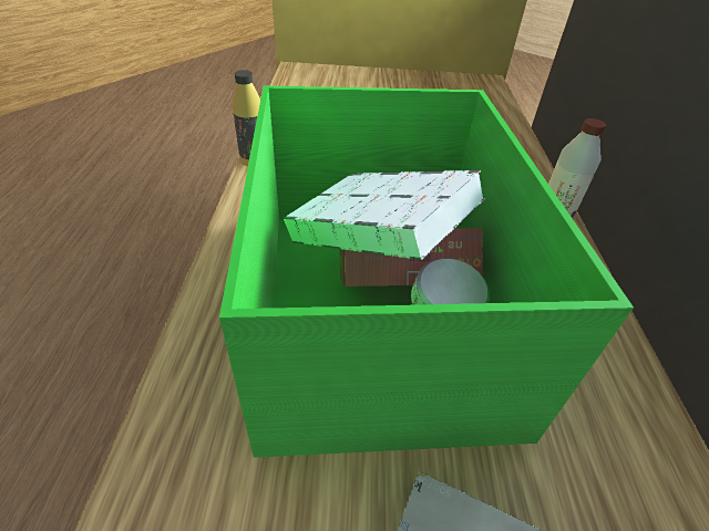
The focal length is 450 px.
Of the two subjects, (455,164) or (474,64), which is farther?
(474,64)

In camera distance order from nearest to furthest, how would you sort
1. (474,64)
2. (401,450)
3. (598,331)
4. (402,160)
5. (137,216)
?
(598,331) < (401,450) < (402,160) < (474,64) < (137,216)

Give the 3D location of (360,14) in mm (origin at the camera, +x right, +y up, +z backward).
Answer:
(16, 660, -1185)

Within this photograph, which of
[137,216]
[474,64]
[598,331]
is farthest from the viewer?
[137,216]

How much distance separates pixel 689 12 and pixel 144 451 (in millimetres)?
1021

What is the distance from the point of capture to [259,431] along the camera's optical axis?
1.384 feet

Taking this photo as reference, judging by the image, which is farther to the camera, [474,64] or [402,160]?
[474,64]

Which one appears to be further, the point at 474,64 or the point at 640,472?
the point at 474,64

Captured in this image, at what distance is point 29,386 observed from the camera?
1.21 meters

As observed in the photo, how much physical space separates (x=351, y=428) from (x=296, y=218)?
24.1cm

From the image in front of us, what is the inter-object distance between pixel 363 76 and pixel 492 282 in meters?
0.85

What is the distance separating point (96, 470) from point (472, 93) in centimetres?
113.9

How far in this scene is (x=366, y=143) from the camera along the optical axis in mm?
657

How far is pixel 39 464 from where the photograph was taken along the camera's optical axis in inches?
41.81

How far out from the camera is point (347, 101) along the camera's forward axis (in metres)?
0.61

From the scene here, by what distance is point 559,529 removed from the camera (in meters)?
0.42

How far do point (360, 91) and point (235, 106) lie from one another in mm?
285

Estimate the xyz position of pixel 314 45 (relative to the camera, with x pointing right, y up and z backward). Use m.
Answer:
(-0.111, 0.606, -1.241)

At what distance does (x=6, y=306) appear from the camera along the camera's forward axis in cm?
140.0

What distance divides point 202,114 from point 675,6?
217.1 centimetres

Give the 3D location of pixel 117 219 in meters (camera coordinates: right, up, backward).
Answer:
(-0.913, 0.177, -1.738)

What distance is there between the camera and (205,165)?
2.05 metres

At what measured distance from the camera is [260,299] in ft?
1.57
